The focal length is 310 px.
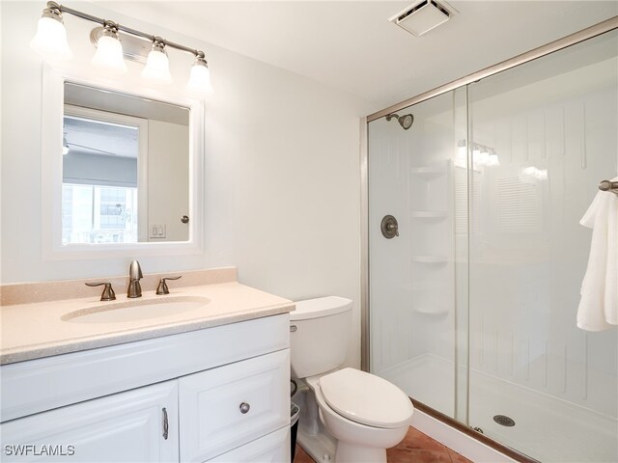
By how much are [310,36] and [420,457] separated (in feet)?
7.19

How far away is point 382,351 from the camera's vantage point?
213 centimetres

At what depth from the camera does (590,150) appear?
1582 millimetres

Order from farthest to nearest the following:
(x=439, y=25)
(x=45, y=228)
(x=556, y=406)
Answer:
(x=556, y=406) > (x=439, y=25) > (x=45, y=228)

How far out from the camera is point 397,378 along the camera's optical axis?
207 cm

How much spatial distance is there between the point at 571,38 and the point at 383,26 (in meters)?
0.75

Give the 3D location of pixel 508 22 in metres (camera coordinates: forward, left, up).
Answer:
(1.37, -0.90, 0.94)

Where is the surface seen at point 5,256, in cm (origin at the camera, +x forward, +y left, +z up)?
(107, 106, -9)

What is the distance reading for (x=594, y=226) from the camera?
115cm

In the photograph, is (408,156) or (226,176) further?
(408,156)

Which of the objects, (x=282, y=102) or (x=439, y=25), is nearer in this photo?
(x=439, y=25)

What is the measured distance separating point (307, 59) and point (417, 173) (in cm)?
102

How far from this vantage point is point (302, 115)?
72.4 inches

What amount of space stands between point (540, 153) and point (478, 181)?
0.34m

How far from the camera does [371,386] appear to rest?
4.76ft

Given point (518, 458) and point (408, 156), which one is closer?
point (518, 458)

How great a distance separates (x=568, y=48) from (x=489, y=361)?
164 centimetres

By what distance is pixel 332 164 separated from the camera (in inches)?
77.9

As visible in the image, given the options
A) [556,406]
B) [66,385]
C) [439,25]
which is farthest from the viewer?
[556,406]

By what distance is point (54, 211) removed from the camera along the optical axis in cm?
115

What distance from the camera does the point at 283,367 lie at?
110 centimetres

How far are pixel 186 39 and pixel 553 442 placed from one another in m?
2.68

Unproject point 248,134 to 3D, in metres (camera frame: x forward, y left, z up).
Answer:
(1.62, 0.32, 0.51)
